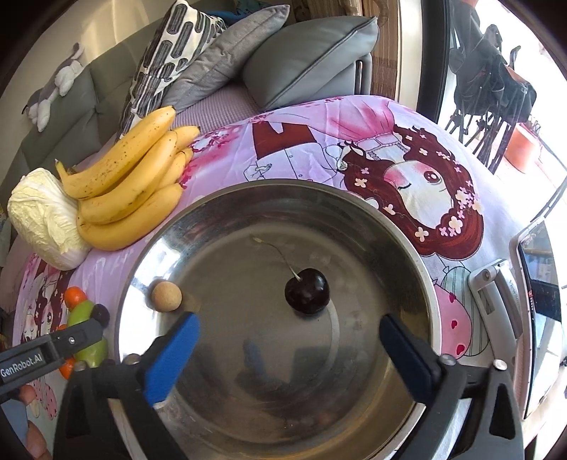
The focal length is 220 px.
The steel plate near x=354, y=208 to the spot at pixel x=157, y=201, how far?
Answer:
about 21.7 centimeters
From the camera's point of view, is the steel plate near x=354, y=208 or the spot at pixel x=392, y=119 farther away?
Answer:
the spot at pixel x=392, y=119
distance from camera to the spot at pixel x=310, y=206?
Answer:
about 17.4 centimeters
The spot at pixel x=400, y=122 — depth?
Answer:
about 25.1 centimeters
